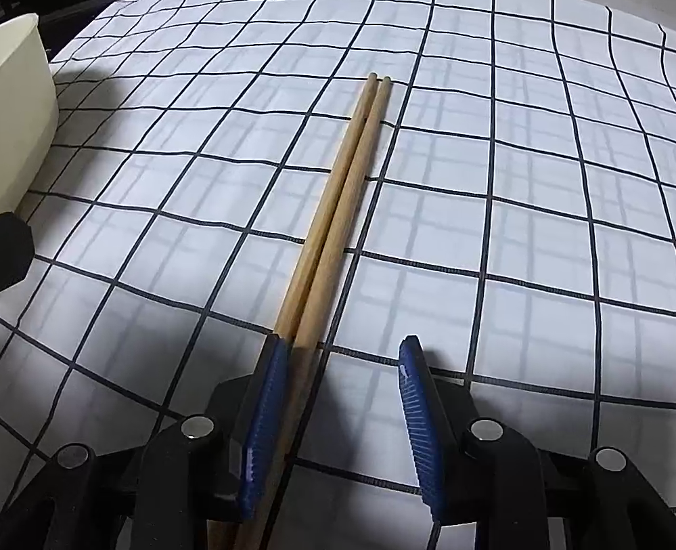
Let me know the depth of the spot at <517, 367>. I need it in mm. 126mm
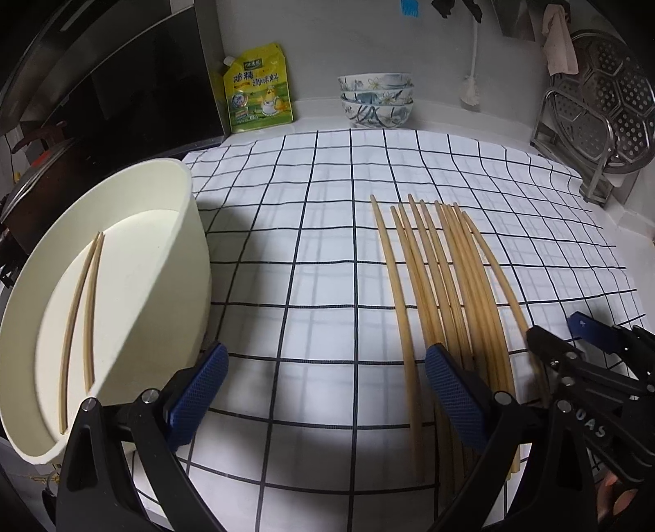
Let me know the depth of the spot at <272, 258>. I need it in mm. 199mm
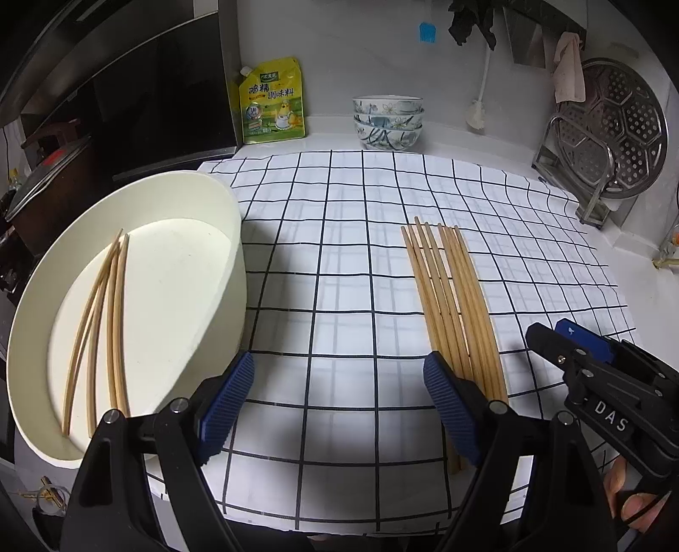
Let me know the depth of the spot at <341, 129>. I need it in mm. 458mm
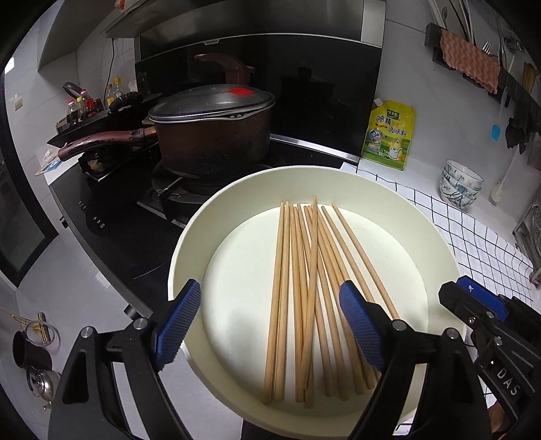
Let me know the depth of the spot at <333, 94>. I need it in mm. 391mm
